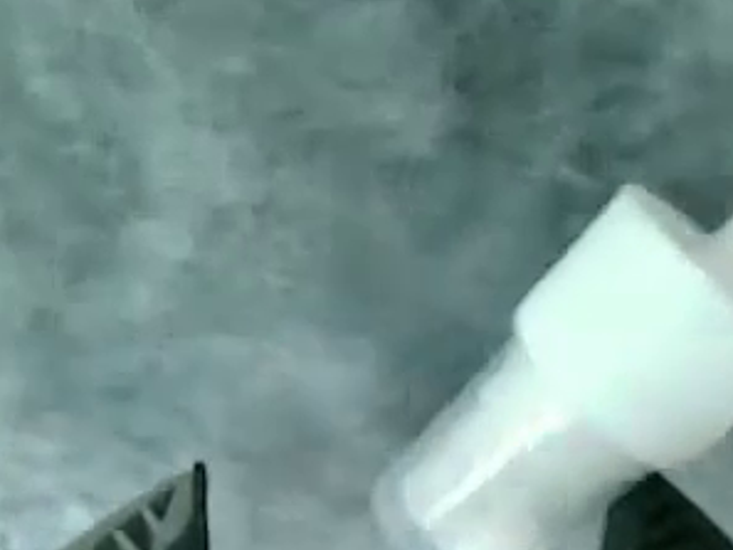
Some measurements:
Looking through the camera, pixel (117,445) is about 14 cm away.
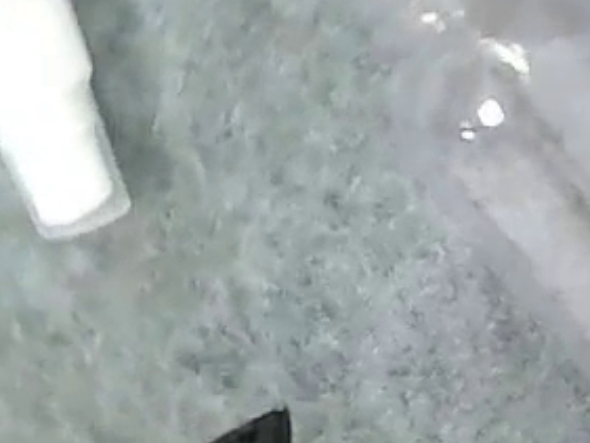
Looking through the camera, pixel (267,248) is about 19 cm away.
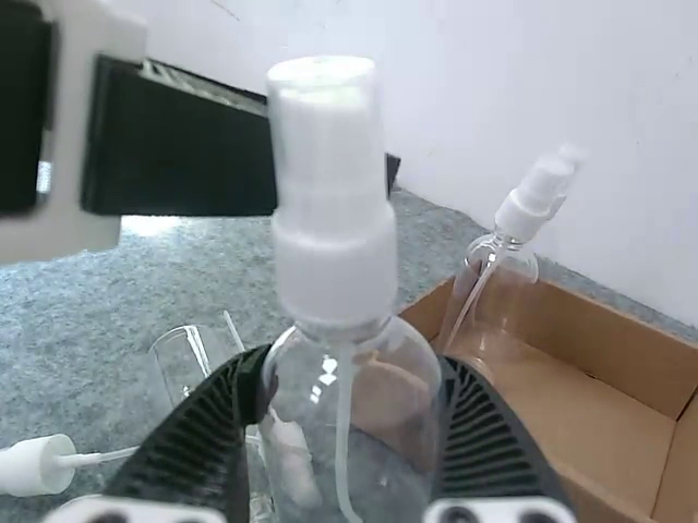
Looking through the camera, pixel (581,313) is about 34 cm away.
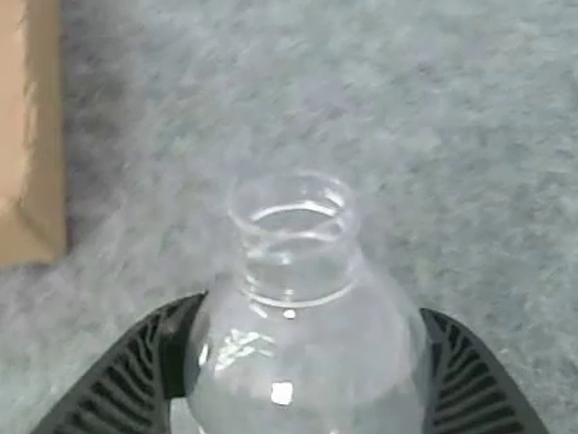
Looking through the camera, the counter at (558,92) is about 27 cm away.
